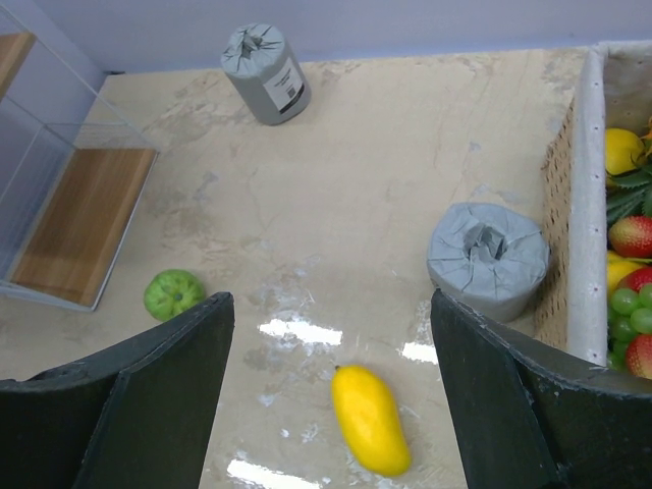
Please report the distance between the lens and the yellow mango seen at <372, 417>.
A) 0.760 metres B) 0.219 metres C) 0.118 metres D) 0.408 metres
D
From pixel <118, 468>, how far is the yellow mango seen at <372, 417>?
A) 0.368 metres B) 0.224 metres C) 0.605 metres D) 0.995 metres
A
What's the range from the camera to the green fruit seen at <175, 294>?
A) 0.174 metres B) 0.522 metres C) 0.302 metres
B
Is pixel <290, 154> at less than 0.3 metres from the camera?
A) Yes B) No
B
Report the depth value at pixel <78, 236>.
A) 0.672 metres B) 0.429 metres
A
For this image, determine the depth of pixel <66, 221>.
A) 1.836 metres B) 1.129 metres C) 0.694 metres D) 2.985 metres
C
